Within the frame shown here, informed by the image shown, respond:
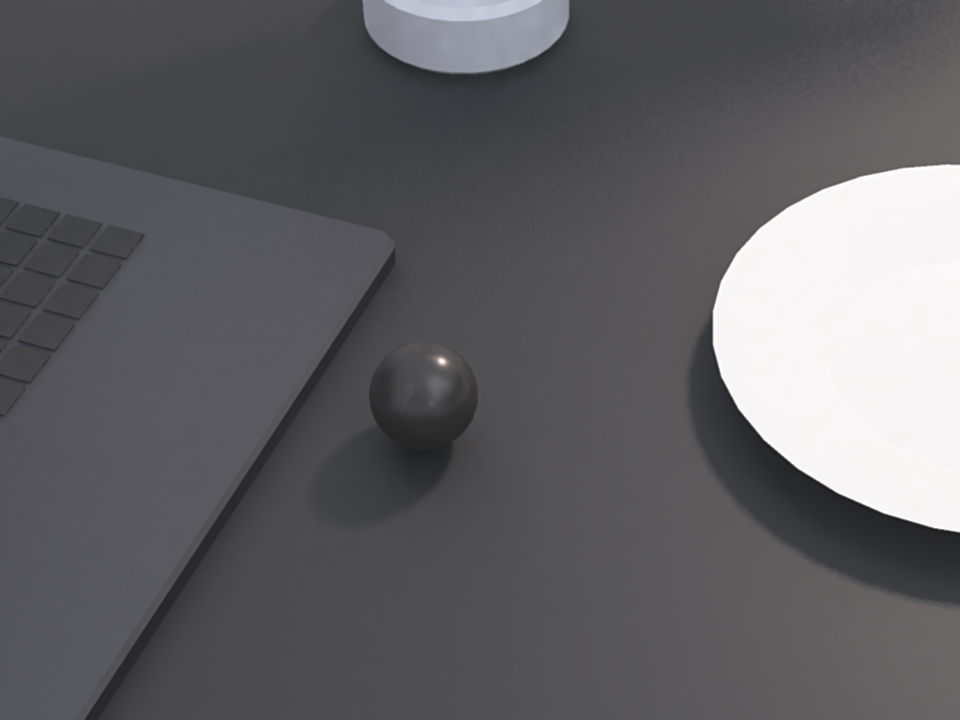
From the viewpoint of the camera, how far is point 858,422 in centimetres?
92.5

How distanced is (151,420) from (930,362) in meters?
0.292

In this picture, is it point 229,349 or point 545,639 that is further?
point 229,349

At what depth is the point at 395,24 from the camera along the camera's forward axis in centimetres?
108.6

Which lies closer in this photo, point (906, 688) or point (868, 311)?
point (906, 688)

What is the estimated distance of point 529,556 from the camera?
88.5cm

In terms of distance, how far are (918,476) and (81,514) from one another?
0.297 metres

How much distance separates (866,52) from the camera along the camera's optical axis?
1.102 meters

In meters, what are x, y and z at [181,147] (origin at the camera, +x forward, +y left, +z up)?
(1.061, 0.126, 0.089)

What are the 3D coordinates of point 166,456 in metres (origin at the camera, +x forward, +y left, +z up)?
(0.908, 0.113, -0.035)

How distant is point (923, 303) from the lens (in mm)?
974

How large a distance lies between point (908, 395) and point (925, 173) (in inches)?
4.64

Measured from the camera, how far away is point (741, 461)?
0.918 metres

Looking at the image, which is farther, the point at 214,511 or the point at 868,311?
the point at 868,311

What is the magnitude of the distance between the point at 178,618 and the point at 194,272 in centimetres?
16.9

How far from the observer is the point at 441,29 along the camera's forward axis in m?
1.076

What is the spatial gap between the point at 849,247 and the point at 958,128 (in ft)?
0.347

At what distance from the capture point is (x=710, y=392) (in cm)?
94.5

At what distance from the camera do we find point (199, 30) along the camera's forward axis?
112.3 centimetres

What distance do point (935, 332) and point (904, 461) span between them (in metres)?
0.075

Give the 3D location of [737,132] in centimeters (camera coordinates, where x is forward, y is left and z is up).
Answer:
(106.2, -10.8, 9.6)
